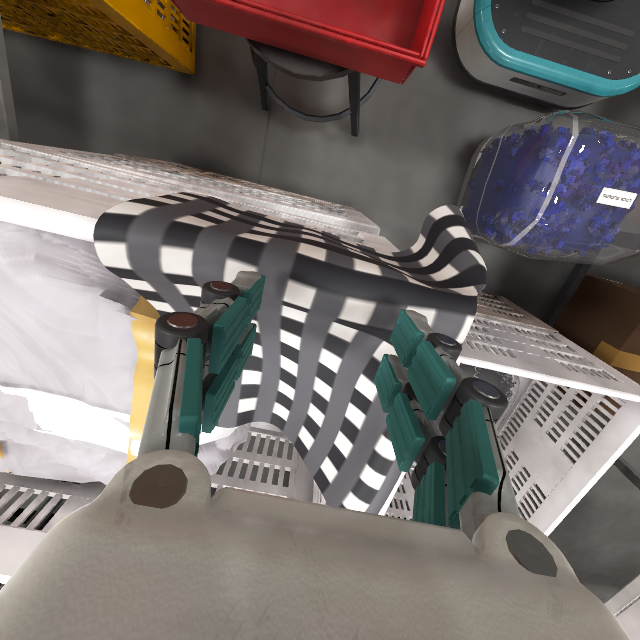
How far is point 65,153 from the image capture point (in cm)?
45.3

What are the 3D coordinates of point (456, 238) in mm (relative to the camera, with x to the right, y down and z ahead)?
(111, -66, 244)

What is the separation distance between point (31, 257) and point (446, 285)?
34.3 cm

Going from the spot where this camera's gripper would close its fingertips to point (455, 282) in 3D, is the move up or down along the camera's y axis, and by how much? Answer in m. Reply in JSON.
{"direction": "up", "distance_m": 0.040}

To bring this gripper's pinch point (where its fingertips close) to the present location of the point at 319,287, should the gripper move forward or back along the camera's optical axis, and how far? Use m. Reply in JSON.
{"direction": "forward", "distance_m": 0.026}

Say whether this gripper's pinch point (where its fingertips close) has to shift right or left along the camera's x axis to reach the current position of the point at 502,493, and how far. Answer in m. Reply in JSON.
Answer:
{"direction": "right", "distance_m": 0.039}

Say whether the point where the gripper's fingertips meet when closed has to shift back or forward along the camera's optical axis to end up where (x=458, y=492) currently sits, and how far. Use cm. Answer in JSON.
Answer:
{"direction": "back", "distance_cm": 7.5}

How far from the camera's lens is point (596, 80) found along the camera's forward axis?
0.67m

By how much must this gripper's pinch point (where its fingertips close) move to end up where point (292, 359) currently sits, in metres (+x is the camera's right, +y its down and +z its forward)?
(-0.025, 0.021, 0.109)

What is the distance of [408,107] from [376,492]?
994 millimetres

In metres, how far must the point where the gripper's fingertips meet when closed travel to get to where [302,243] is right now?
0.08

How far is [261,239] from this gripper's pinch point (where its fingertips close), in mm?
79

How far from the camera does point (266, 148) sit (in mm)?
912

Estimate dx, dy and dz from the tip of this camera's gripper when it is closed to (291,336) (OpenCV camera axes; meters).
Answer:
(-0.024, 0.000, 0.089)

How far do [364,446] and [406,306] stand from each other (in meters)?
0.13

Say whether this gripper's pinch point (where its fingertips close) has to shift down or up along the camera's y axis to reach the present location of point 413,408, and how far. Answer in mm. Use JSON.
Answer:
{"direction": "down", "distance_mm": 24}

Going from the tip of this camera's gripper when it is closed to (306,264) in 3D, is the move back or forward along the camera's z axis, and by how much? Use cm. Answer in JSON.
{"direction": "forward", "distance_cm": 2.6}

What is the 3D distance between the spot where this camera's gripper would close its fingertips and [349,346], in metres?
0.07

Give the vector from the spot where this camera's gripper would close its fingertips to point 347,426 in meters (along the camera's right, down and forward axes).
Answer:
(0.022, 0.078, 0.109)

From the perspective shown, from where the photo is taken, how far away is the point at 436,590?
0.04 metres
